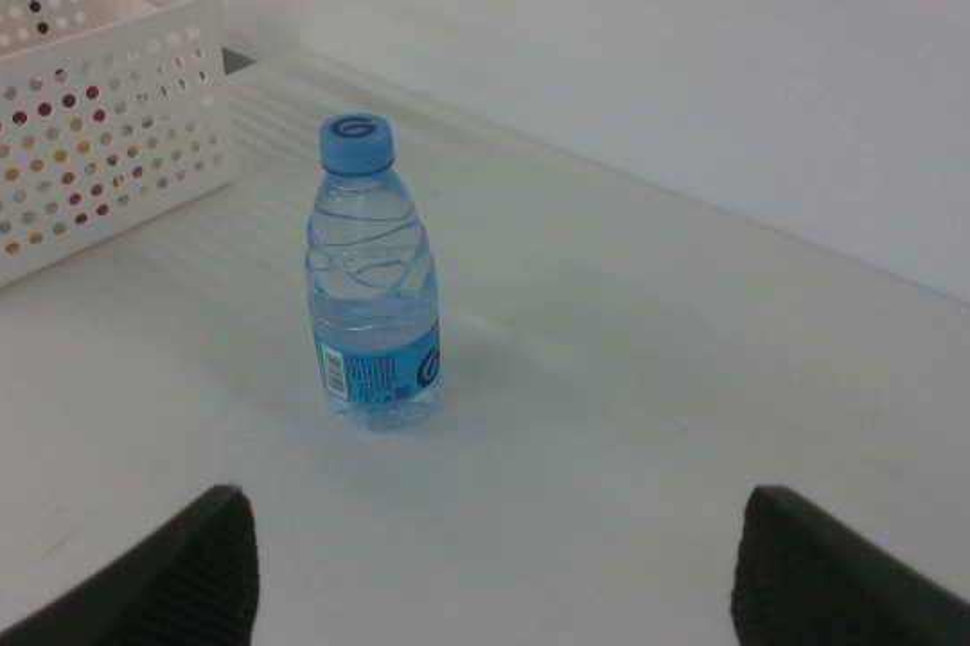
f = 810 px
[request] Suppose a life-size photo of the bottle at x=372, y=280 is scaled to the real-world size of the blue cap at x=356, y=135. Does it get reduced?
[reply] yes
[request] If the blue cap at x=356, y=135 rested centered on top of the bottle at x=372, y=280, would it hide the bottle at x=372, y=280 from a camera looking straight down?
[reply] no
